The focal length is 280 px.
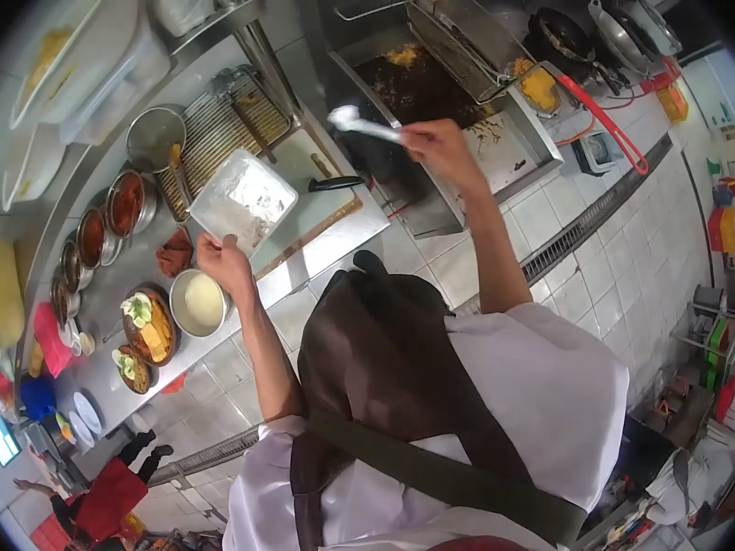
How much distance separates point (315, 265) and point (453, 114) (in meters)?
0.597

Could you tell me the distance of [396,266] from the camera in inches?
61.10

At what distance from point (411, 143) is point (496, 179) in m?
0.457

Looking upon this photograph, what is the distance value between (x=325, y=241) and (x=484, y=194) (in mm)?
411

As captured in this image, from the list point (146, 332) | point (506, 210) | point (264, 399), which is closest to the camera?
point (264, 399)

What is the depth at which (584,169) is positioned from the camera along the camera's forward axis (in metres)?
1.201

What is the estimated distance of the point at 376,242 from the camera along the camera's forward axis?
1.505 meters

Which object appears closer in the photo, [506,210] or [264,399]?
[264,399]

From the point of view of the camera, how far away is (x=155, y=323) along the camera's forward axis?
2.131 feet

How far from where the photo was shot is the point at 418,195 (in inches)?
52.22

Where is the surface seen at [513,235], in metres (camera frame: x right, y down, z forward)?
(0.868, -0.246, 1.518)

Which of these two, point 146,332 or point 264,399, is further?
point 146,332

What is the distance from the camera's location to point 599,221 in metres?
1.510

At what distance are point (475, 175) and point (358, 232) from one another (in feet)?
1.192

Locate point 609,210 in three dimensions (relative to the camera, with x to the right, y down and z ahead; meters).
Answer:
(1.846, -0.522, 1.524)

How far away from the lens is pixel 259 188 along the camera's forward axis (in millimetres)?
508

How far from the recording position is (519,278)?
38.7cm

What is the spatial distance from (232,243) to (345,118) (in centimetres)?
25.1

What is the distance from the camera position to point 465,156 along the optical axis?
33.0 cm

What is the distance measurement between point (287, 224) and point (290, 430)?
45.0 cm

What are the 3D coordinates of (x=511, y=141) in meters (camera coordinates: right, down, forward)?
(0.423, -0.400, 0.691)

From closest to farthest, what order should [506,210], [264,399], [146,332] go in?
[264,399] → [146,332] → [506,210]
